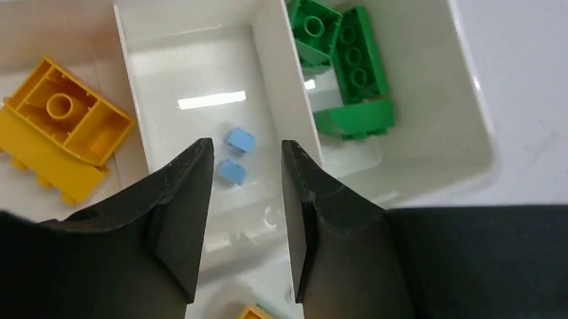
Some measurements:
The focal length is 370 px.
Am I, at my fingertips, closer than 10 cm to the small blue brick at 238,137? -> yes
